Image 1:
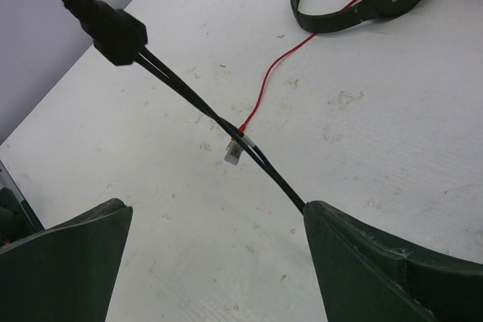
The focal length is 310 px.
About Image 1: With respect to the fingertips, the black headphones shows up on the right side of the frame.
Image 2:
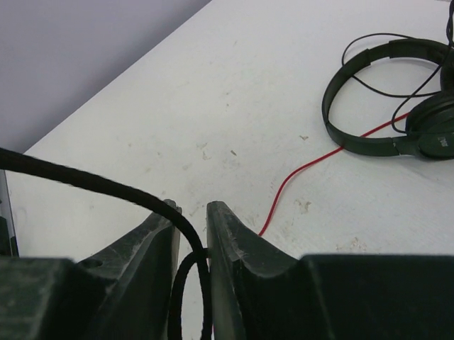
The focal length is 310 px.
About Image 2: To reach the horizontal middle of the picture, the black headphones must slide left.
